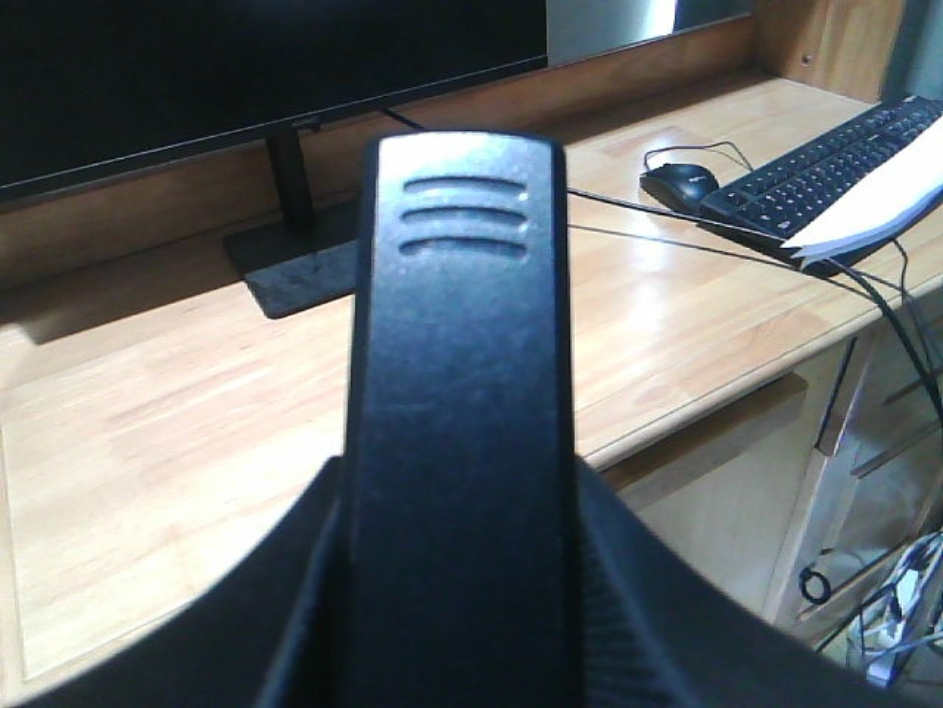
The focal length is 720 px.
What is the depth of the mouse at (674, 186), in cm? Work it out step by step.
True span ~ 5.6 cm
Edges: (663, 202), (693, 163)
Apparent span = sqrt((693 - 663)**2 + (202 - 163)**2) = 49 px
Depth = focal length * true span / apparent span = 720 * 5.6 / 49 = 82.3 cm
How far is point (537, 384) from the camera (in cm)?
10.3
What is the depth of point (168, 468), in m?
0.535
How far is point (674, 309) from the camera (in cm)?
65.7
